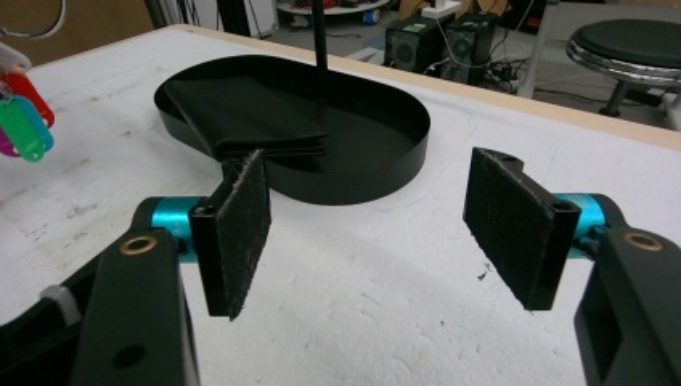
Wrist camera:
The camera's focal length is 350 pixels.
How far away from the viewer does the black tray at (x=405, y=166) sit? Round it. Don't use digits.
ten inches

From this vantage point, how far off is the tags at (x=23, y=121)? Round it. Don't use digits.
ten inches

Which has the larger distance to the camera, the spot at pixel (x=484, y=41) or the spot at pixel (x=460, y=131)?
the spot at pixel (x=484, y=41)

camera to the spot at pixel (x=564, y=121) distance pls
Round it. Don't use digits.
fourteen inches

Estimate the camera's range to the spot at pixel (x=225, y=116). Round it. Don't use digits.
eleven inches

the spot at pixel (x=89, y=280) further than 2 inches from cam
yep

